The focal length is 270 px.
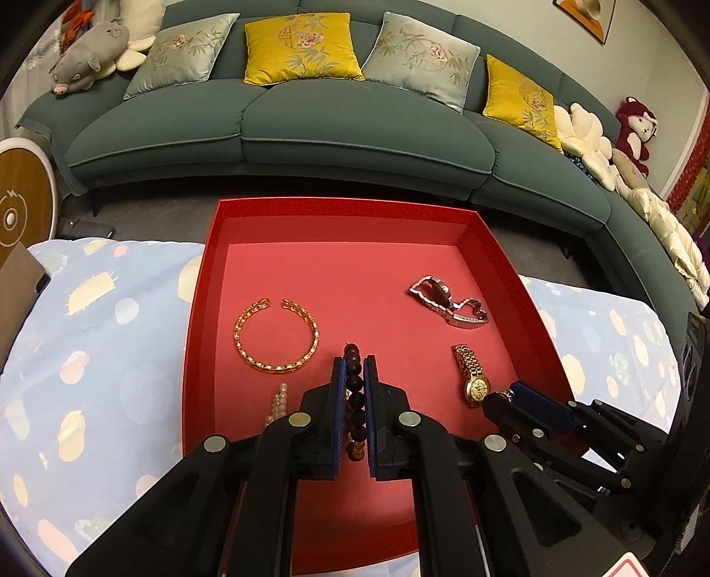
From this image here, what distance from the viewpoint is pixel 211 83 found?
24.01 inches

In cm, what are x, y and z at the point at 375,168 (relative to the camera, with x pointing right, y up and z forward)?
(4.9, 34.3, 67.2)

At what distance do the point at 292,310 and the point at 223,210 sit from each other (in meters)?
0.099

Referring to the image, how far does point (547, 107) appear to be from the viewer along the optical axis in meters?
0.788

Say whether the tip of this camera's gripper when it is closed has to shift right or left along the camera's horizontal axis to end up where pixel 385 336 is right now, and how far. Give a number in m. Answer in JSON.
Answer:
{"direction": "right", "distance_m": 0.022}

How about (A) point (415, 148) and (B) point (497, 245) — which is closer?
(B) point (497, 245)

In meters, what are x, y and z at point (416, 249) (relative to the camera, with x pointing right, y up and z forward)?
(0.060, 0.048, 0.267)

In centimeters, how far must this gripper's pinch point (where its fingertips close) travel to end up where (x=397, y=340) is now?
8.0

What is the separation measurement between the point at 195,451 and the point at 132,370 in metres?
0.146

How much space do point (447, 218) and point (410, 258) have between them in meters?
0.056

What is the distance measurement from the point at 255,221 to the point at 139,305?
4.89 inches

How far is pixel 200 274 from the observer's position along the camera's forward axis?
5.84 inches

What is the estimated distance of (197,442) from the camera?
0.108 m

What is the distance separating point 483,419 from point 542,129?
48.68 inches

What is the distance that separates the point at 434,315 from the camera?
0.224m

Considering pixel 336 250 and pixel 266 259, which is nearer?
pixel 266 259

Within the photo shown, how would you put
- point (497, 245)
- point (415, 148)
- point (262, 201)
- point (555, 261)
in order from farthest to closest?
point (555, 261), point (415, 148), point (497, 245), point (262, 201)

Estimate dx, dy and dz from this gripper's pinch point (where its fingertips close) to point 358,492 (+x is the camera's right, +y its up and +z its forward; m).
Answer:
(0.001, -0.081, 0.004)

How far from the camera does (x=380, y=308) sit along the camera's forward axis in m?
0.219

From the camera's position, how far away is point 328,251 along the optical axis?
0.243m

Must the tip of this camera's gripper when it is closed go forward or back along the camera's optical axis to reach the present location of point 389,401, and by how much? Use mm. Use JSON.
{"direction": "back", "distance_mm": 42}

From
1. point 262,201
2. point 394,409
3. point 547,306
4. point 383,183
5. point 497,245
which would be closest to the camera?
point 394,409

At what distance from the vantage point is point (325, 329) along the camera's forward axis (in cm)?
19.8

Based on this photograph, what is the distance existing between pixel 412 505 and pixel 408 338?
0.403ft

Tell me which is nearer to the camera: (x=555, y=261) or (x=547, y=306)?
(x=547, y=306)

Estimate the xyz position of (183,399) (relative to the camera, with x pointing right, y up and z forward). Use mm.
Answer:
(-82, -48, 105)

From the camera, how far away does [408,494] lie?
138mm
